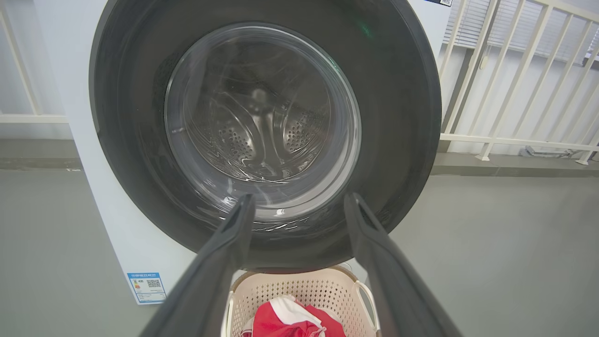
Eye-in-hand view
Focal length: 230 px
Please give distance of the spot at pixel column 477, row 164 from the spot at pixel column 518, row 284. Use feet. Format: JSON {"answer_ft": 3.8}
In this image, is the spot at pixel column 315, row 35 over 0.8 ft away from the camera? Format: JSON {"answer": true}
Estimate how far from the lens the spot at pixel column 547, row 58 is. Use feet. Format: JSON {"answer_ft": 4.7}
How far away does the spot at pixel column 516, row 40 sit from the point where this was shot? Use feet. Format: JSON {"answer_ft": 4.5}
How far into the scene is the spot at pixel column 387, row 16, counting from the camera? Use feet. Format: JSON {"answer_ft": 0.8}
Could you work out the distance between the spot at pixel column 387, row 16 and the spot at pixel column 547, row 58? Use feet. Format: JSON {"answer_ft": 6.8}
